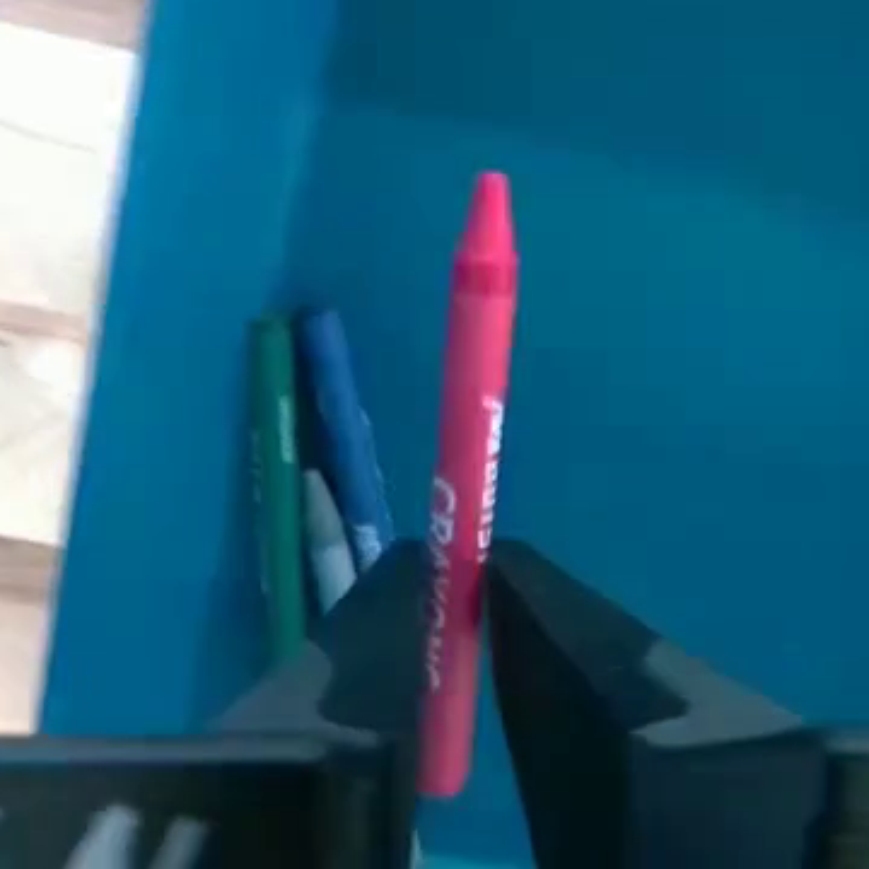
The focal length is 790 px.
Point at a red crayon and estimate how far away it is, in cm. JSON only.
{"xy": [481, 315], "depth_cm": 8.4}
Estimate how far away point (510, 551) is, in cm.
10.0
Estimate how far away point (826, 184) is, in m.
0.14
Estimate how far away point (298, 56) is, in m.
0.12
